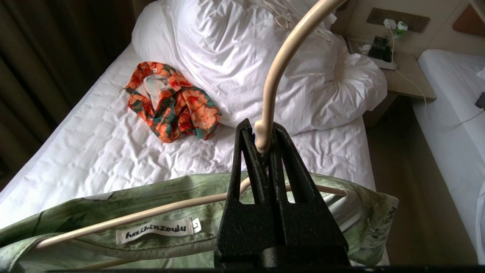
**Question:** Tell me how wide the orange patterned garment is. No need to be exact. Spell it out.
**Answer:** Two hundred twenty-nine millimetres.

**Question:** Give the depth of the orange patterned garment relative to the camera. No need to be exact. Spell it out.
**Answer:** Eight hundred sixty-nine millimetres.

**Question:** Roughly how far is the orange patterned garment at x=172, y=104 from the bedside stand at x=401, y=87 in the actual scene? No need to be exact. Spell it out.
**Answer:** One thousand two hundred seventy-five millimetres.

